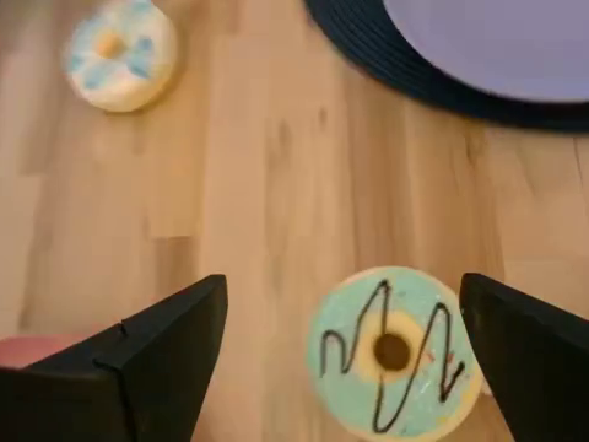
Input: Does point (107, 127) lie farther from the camera than point (381, 365)? Yes or no?
Output: Yes.
Input: Nearer to camera: point (33, 79), or point (309, 52)?
Output: Point (309, 52).
Input: What distance separates point (144, 389) from the camera? A rough figure will do.
Output: About 7 cm.
Input: Need depth of point (192, 58) from the camera. A rough figure will do.
Output: About 29 cm.
Input: How far into the scene is point (371, 244), counting from the camera? A rough figure will do.
Output: About 22 cm.
Input: Let me check the distance from point (33, 79) to point (309, 52). A rough figure will do.
Output: About 23 cm.
